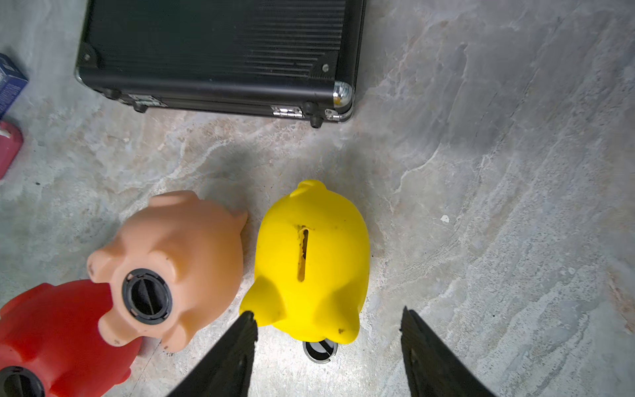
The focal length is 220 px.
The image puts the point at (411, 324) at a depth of 82 mm.
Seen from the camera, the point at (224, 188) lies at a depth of 271 mm.
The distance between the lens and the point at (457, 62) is 244 mm.
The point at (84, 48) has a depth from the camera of 233 mm.
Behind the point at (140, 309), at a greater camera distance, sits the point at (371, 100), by 76 mm.
